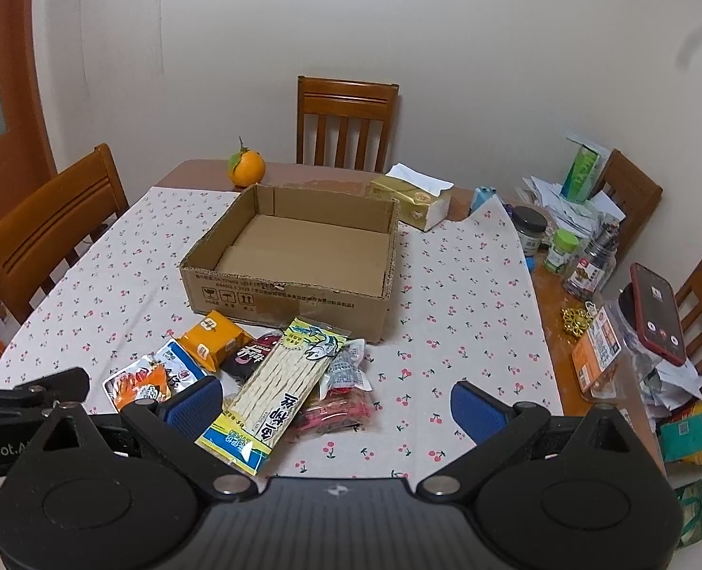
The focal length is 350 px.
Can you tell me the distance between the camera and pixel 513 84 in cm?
113.9

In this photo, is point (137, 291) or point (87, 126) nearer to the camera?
point (137, 291)

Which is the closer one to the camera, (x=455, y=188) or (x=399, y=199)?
(x=399, y=199)

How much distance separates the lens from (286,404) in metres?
0.32

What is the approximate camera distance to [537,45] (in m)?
1.01

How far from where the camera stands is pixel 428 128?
1326 millimetres

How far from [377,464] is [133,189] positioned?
1931mm

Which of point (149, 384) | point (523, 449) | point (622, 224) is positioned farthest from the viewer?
point (622, 224)

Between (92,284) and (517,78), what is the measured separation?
1.51 m

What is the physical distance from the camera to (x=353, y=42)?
1126 millimetres

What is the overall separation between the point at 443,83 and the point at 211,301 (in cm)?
124.2

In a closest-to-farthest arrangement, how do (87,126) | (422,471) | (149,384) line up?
1. (422,471)
2. (149,384)
3. (87,126)

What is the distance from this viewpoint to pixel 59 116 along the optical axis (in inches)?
51.81

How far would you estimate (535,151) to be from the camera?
1.30 meters

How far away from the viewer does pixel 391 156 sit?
56.31 inches

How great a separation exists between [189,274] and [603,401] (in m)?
0.56

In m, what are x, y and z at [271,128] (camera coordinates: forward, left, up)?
(1.392, 0.335, 0.673)

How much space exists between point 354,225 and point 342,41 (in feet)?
3.22

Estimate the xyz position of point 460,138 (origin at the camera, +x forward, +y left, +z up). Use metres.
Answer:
(1.332, -0.453, 0.606)

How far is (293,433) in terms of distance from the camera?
12.87 inches

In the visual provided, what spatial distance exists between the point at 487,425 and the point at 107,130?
2029mm

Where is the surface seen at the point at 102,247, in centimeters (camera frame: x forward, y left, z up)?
(52.9, 45.2, 7.4)

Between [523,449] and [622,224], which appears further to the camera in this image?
[622,224]
